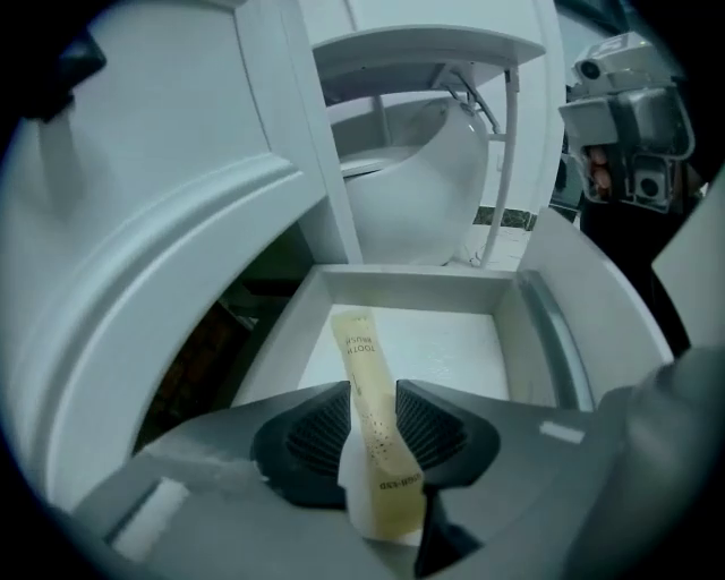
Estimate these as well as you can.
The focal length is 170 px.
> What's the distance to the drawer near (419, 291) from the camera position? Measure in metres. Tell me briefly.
The camera sees the drawer near (419, 291) at a depth of 0.184 meters.
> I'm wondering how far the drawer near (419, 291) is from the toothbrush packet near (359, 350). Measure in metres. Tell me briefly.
distance from the toothbrush packet near (359, 350) to the drawer near (419, 291) is roughly 0.090 meters
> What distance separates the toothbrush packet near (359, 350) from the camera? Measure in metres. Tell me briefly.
The z-distance from the camera to the toothbrush packet near (359, 350) is 0.168 meters.
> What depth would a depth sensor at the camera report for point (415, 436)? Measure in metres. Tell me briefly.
Point (415, 436) has a depth from the camera of 0.073 meters.
